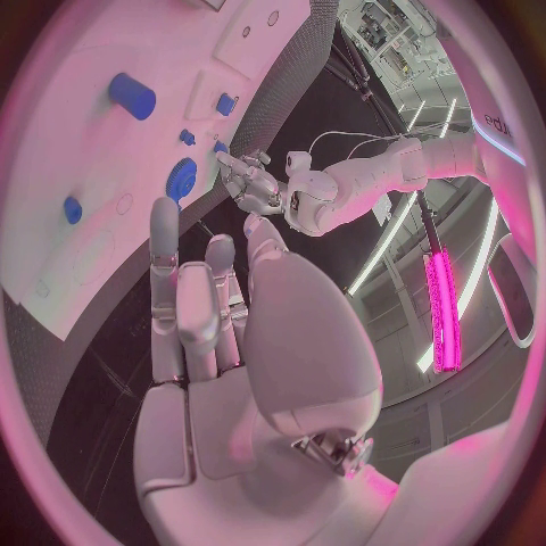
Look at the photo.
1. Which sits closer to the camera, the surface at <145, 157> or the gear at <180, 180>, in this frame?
surface at <145, 157>
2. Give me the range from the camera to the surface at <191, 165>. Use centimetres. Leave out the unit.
20.2
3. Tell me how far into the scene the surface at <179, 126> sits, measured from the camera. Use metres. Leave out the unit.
0.139
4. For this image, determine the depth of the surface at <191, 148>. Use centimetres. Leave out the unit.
19.2
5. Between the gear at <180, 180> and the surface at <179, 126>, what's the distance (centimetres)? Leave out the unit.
6.9
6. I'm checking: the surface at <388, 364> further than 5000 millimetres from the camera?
no
